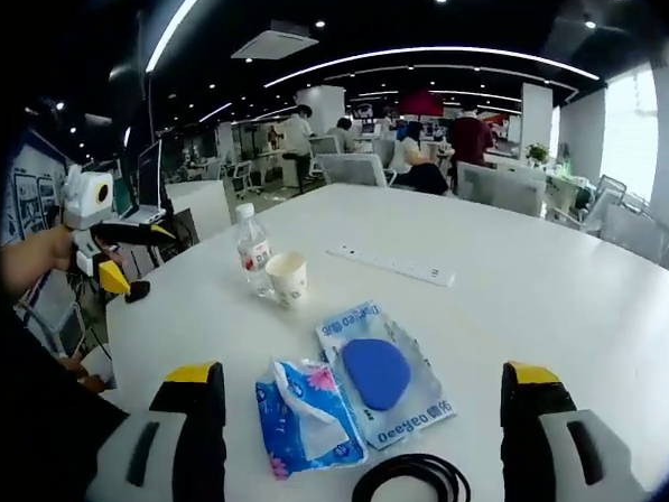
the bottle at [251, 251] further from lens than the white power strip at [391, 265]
no
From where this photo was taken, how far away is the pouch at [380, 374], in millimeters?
266mm
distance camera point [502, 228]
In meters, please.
0.657m
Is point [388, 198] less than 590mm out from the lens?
no
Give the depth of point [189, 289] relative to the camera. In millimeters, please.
514mm
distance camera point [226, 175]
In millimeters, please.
4203mm
